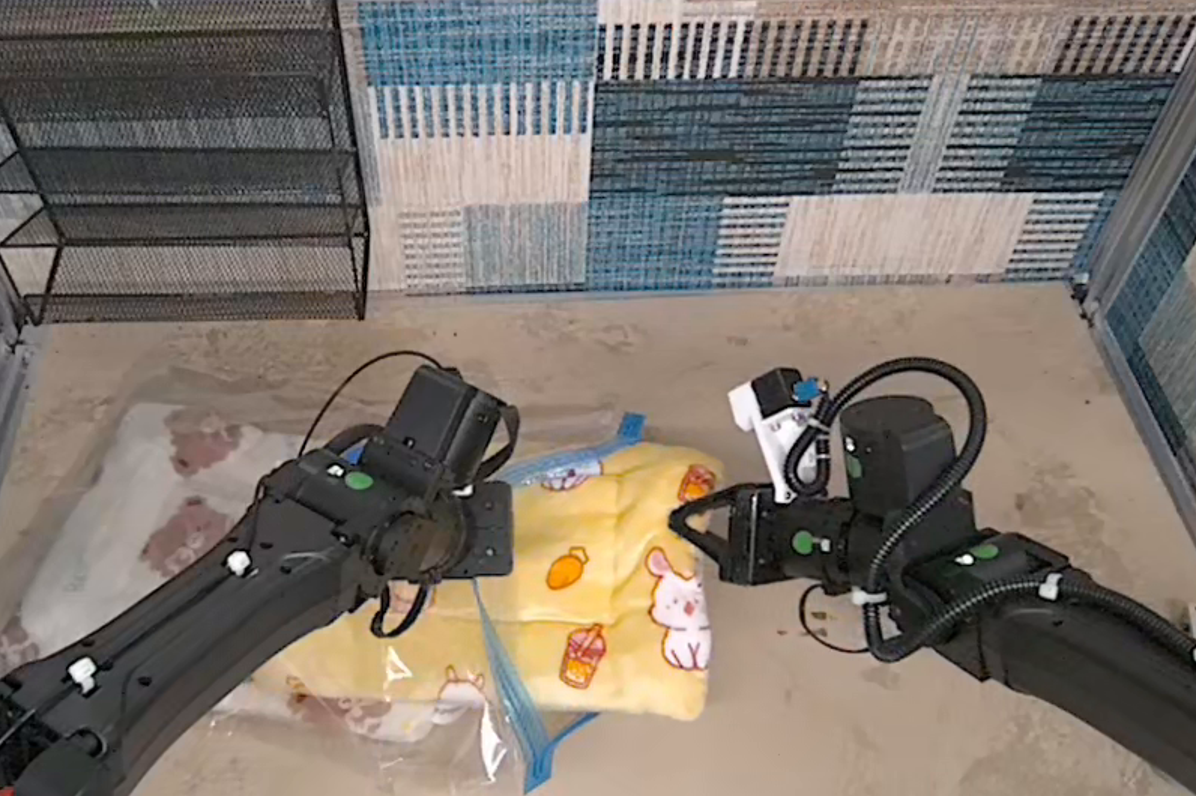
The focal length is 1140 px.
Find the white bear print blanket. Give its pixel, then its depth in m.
(172, 472), 1.039 m
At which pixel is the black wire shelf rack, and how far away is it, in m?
(128, 158), 1.125 m
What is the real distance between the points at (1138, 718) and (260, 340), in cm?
89.5
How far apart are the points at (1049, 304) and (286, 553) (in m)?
0.985
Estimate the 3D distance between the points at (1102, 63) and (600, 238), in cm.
50.0
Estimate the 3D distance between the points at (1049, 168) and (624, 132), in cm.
43.5
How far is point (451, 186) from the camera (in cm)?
115.7
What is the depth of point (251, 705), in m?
0.916
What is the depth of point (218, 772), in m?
0.911
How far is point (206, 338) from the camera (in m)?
1.202
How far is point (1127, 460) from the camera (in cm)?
109.5
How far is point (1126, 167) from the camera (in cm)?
115.0
